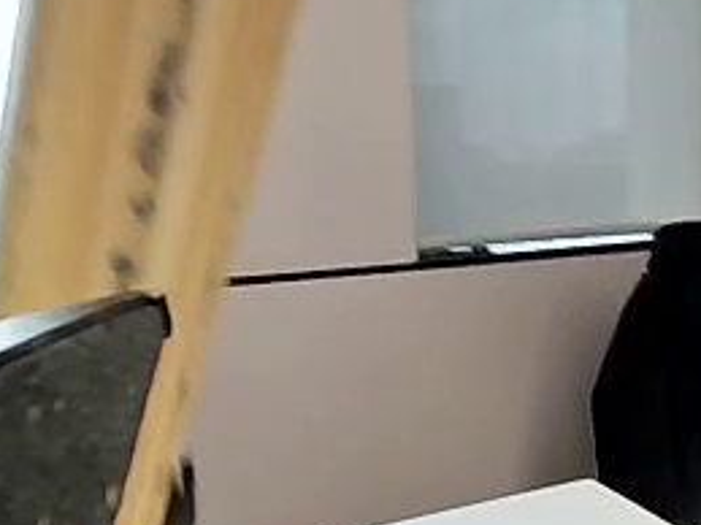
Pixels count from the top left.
[INFO] distance camera to pixel [71, 60]: 12.5 cm.
[INFO] depth at pixel [542, 523]: 91.9 cm.
[INFO] camera depth of pixel [163, 144]: 13.2 cm.
